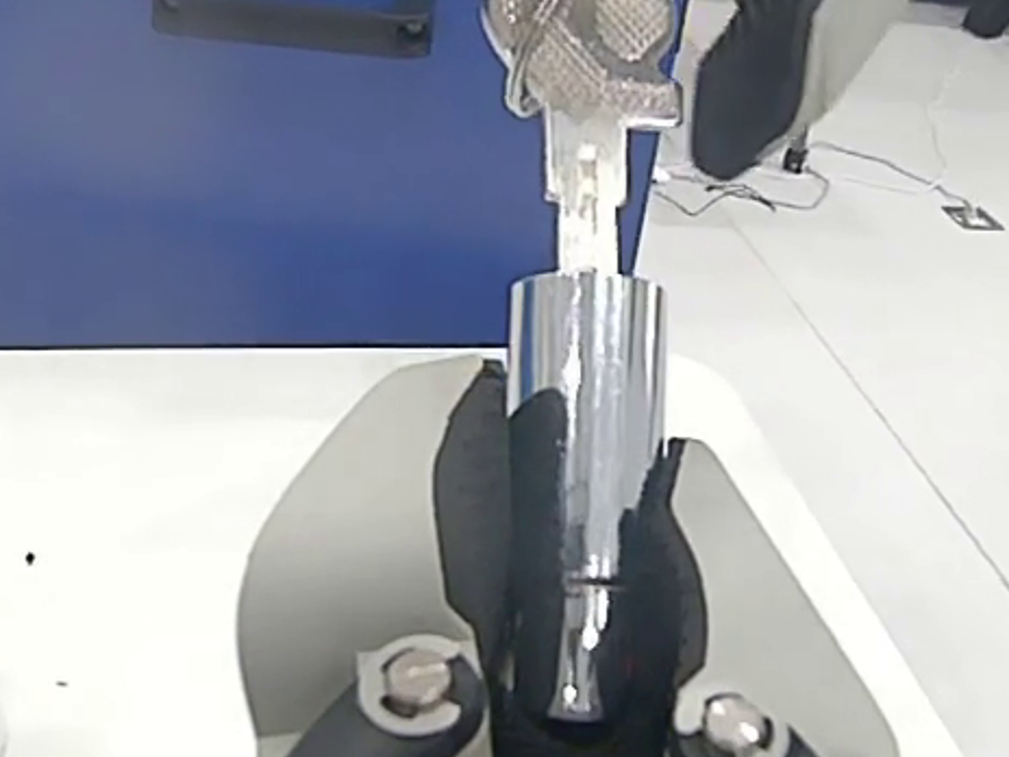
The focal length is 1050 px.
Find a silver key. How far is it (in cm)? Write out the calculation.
Position in the image: (586, 33)
Opposite edges: (508, 86), (669, 79)
Size in pixels = √((669 - 508)² + (86 - 79)²) = 161 px
Real size ≈ 2.0 cm
Distance = focal length · real size / size in pixels = 1050 · 2.0 / 161 = 13.0 cm
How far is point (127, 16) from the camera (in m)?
0.525
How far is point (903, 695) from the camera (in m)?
0.439
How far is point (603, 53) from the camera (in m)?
0.125
